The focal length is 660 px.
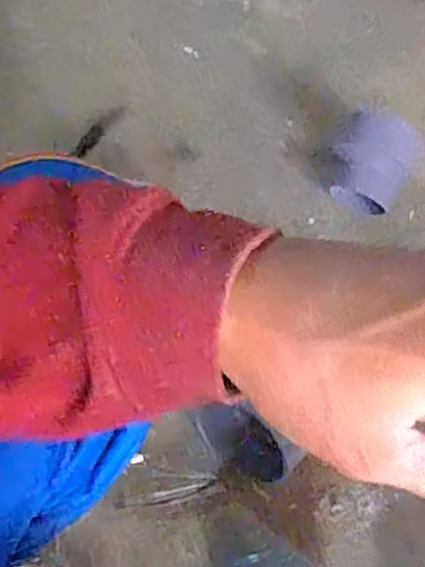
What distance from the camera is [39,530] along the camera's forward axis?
1.081 feet

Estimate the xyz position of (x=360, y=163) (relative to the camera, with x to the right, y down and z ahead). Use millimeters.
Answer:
(164, -130, 720)

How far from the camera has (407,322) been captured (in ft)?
0.598

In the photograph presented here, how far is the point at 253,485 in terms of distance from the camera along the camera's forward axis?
582 millimetres

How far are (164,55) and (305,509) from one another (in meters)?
0.631

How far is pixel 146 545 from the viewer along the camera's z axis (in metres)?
0.567

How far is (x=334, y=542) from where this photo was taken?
0.552 meters

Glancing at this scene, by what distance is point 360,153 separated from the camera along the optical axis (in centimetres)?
72.1

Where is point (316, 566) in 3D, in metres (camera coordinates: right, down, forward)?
(0.091, 0.247, 0.544)

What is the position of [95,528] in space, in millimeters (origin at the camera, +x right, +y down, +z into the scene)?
(-101, 216, 576)

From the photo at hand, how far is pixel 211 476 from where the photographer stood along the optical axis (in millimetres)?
591

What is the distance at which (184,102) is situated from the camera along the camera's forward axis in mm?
1014

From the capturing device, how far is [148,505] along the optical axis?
23.02 inches

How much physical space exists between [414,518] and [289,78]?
23.08 inches
